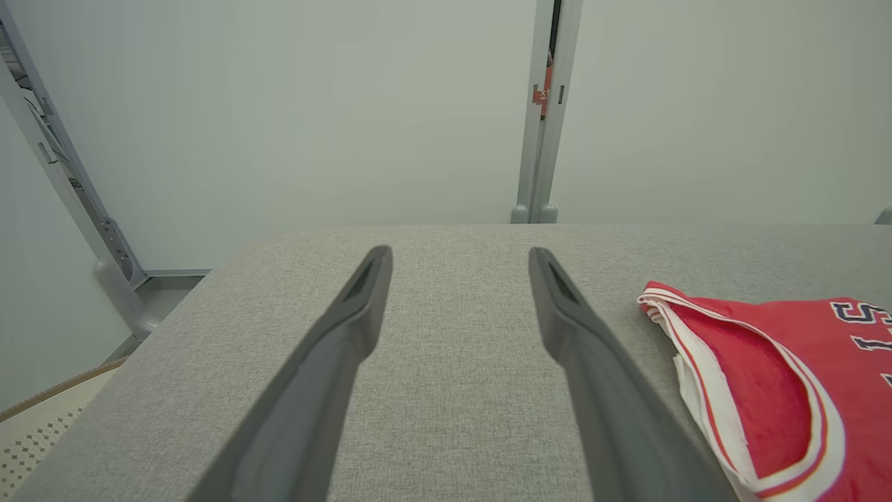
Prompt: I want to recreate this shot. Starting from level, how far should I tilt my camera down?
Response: 34 degrees.

